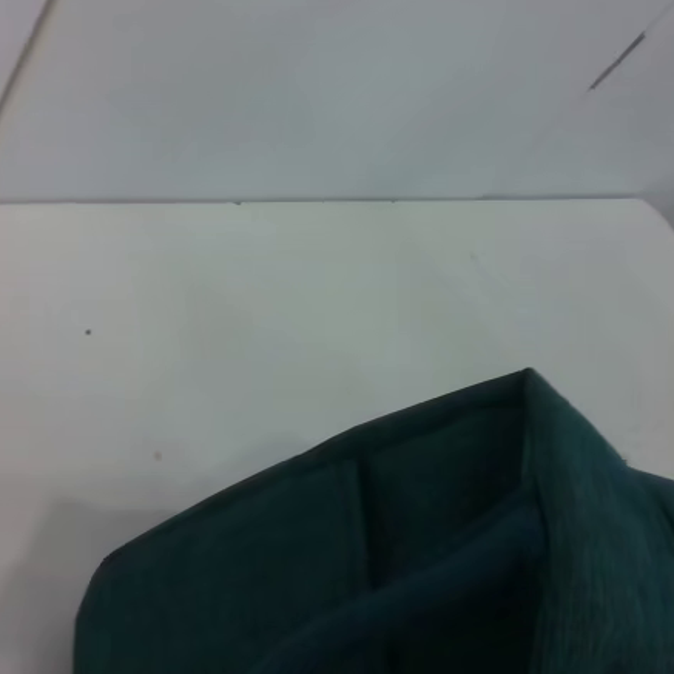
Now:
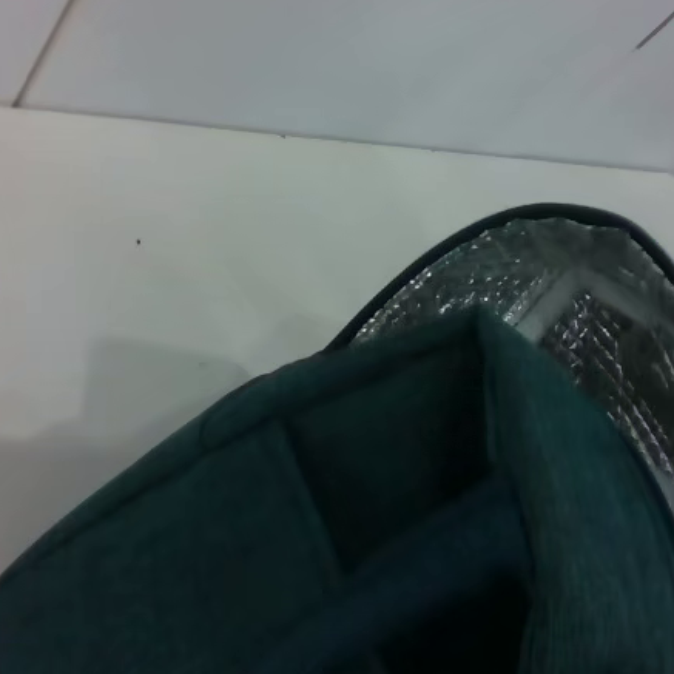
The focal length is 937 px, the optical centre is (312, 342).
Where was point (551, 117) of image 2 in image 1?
[511, 159]
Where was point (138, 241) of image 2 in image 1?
[87, 330]
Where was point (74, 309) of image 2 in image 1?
[21, 410]
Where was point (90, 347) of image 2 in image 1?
[37, 450]
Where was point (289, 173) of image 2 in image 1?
[244, 240]
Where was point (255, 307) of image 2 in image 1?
[211, 386]
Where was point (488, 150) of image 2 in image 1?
[450, 194]
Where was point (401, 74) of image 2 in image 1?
[353, 134]
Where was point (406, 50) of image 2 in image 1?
[355, 111]
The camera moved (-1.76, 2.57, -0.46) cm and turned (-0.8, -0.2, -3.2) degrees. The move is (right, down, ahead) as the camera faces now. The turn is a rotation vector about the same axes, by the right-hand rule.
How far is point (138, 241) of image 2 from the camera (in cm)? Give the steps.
In image 1: (87, 330)
Lens distortion: small
Without the rotation = (87, 330) rotated by (0.8, 0.2, 3.2) degrees = (92, 304)
Parallax in y = 304 - 241 = 63 px
Pixels from centre = 304 - 342 = -38 px
Depth = (focal length · move down - pixels from centre · move ahead) / parallax = (937 · 2.57 - (-38) · (-0.46)) / 63 = (2408.09 - 17.48) / 63 = 2390.61 / 63 = 37.9 cm
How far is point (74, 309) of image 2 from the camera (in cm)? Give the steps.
In image 1: (21, 410)
Lens distortion: small
Without the rotation = (21, 410) rotated by (0.8, 0.2, 3.2) degrees = (22, 381)
Parallax in y = 381 - 309 = 72 px
Pixels from centre = 381 - 342 = 39 px
Depth = (focal length · move down - pixels from centre · move ahead) / parallax = (937 · 2.57 - 39 · (-0.46)) / 72 = (2408.09 - (-17.94)) / 72 = 2426.03 / 72 = 33.7 cm
